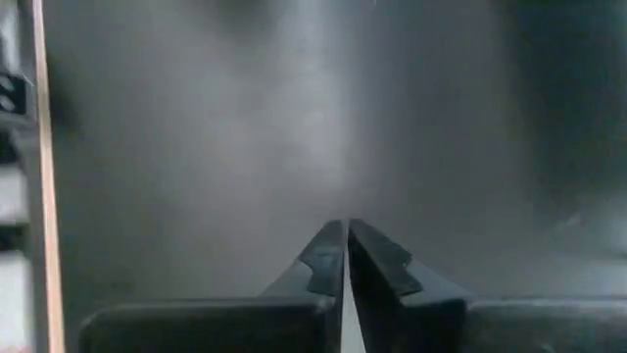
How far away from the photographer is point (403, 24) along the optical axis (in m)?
0.298

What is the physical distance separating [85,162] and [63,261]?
0.311ft

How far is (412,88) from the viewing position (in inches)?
11.55

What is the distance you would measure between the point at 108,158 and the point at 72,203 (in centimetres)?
5.4

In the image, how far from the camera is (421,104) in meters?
0.292

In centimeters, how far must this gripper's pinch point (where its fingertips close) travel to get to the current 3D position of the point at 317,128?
19.5

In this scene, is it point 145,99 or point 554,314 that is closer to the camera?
point 554,314

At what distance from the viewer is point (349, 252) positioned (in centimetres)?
9.5

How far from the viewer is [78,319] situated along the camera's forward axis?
0.290 meters

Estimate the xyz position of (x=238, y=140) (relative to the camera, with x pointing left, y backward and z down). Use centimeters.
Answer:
(7.5, -29.5, -3.3)

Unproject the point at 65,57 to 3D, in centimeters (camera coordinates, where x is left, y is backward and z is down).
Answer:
(25.0, -30.9, -11.7)

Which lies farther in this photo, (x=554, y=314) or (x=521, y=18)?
(x=521, y=18)

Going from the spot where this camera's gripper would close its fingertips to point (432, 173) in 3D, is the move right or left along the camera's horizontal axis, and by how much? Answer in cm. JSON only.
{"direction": "right", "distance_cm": 9.1}

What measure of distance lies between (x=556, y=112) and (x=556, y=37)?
0.231ft

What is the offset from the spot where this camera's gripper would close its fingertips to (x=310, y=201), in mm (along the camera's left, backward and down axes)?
(19, -180, 4)

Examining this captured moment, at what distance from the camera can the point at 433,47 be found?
29.6 cm

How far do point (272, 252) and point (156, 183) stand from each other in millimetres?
127

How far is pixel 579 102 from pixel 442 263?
193mm

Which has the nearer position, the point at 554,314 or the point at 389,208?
the point at 554,314

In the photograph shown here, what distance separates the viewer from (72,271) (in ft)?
0.963

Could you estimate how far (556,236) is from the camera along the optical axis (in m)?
0.279

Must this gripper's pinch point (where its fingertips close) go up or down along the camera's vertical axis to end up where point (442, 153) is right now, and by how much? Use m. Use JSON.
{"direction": "up", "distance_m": 0.039}

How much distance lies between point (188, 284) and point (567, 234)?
34.2 centimetres

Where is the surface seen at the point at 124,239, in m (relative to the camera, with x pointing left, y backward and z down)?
(0.181, -0.293, 0.059)

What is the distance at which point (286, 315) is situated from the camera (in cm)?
3.5
